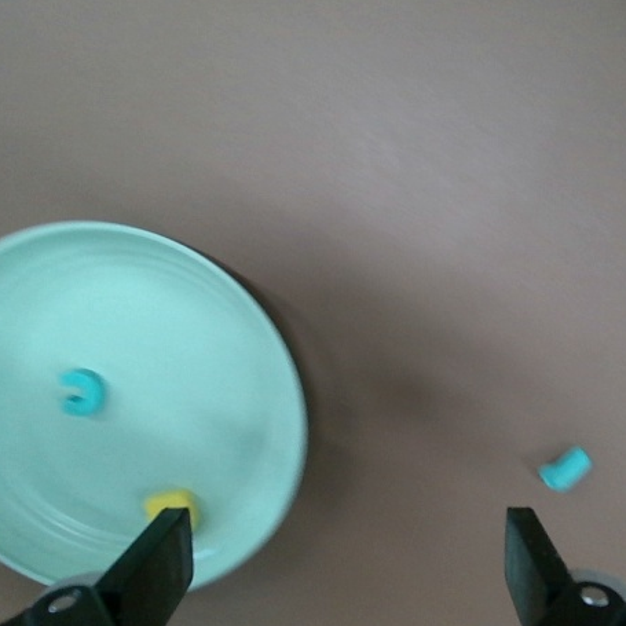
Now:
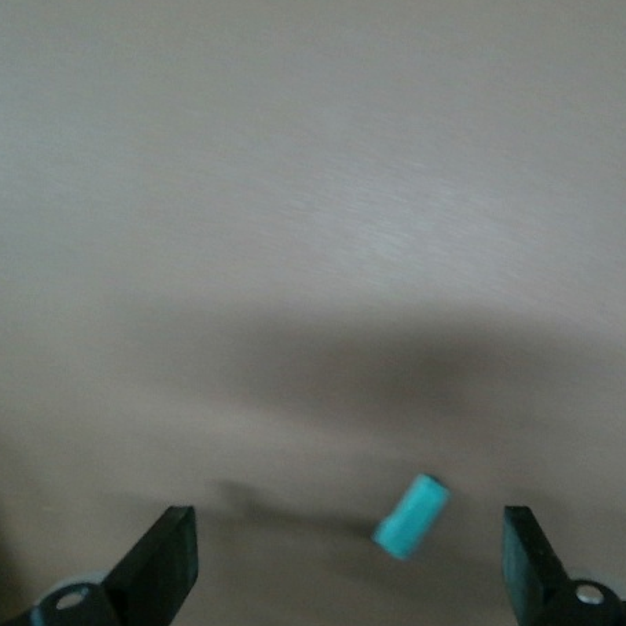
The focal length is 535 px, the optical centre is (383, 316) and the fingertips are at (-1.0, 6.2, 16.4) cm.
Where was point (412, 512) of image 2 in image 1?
[570, 466]
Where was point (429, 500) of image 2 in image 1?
[581, 462]
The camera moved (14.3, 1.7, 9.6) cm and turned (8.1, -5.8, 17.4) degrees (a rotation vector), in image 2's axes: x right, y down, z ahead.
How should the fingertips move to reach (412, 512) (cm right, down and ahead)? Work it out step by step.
In image 1: (570, 466)
Lens distortion: small
Without the rotation = (570, 466) rotated by (-8.1, 5.8, -17.4) degrees = (695, 481)
Shift in x = 695 − 412 = 283 px
Pixels from centre = 695 − 383 = 312 px
Depth = (focal length × move right − pixels from centre × move ahead) ÷ shift = (535 × 14.3 − 312 × 9.6) ÷ 283 = (7650.5 − 2995.2) ÷ 283 = 4655.3 ÷ 283 = 16.4 cm
Right of the camera = (x − centre x) × depth ÷ focal length = (412 − 383) × 16.4 ÷ 535 = 0.9 cm
Down from the camera = (y − centre y) × depth ÷ focal length = (512 − 316) × 16.4 ÷ 535 = 6.0 cm
Offset = (right, down, depth) − fingertips = (0.9, 6.0, 16.4) − (-1.0, 6.2, 16.4) = (1.9, -0.2, 0.0) cm
Would the fingertips close on that exact spot? yes
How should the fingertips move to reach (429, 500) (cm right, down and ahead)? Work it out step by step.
In image 1: (581, 462)
Lens distortion: small
Without the rotation = (581, 462) rotated by (-8.1, 5.8, -17.4) degrees = (705, 473)
Shift in x = 705 − 429 = 276 px
Pixels from centre = 705 − 383 = 322 px
Depth = (focal length × move right − pixels from centre × move ahead) ÷ shift = (535 × 14.3 − 322 × 9.6) ÷ 276 = (7650.5 − 3091.2) ÷ 276 = 4559.3 ÷ 276 = 16.5 cm
Right of the camera = (x − centre x) × depth ÷ focal length = (429 − 383) × 16.5 ÷ 535 = 1.4 cm
Down from the camera = (y − centre y) × depth ÷ focal length = (500 − 316) × 16.5 ÷ 535 = 5.7 cm
Offset = (right, down, depth) − fingertips = (1.4, 5.7, 16.5) − (-1.0, 6.2, 16.4) = (2.4, -0.5, 0.1) cm
Would the fingertips close on that exact spot? maybe
